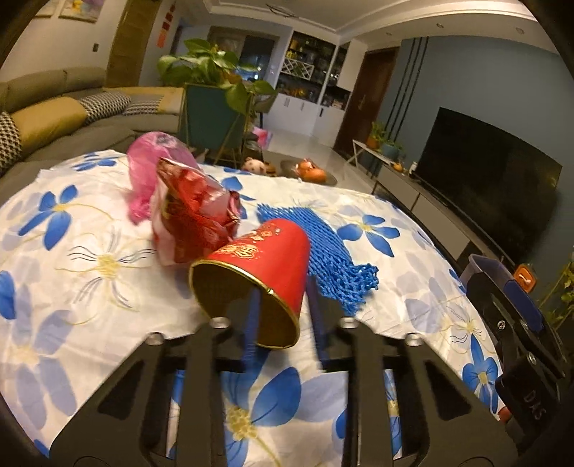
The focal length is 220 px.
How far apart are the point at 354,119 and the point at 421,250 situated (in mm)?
3989

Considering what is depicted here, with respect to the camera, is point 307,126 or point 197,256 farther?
point 307,126

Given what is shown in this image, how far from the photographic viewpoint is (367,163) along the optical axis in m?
2.917

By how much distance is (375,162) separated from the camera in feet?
8.907

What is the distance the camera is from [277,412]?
0.098m

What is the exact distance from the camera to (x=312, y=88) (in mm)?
3936

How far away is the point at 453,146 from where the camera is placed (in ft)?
4.670

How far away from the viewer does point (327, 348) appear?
6.9 centimetres

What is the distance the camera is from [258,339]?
13.5 centimetres

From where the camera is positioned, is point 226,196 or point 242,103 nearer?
point 226,196

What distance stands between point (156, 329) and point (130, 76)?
333.2cm

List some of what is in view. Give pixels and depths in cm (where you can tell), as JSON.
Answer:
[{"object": "blue foam net", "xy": [316, 244]}, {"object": "pink plastic bag", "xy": [154, 162]}, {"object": "crumpled red wrapper", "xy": [194, 216], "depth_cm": 12.7}, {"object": "red paper cup", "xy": [258, 277], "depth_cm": 11.0}, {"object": "flowered tablecloth", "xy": [90, 287]}]

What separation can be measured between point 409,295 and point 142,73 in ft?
12.147

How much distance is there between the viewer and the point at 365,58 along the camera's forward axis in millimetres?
3067

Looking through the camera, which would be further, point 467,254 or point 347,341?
point 467,254

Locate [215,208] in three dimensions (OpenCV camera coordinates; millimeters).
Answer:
(-49, -15, 149)

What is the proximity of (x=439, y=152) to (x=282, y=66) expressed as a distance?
3.693 meters

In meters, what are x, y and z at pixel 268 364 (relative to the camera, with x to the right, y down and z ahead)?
(-0.011, 0.089, 0.124)
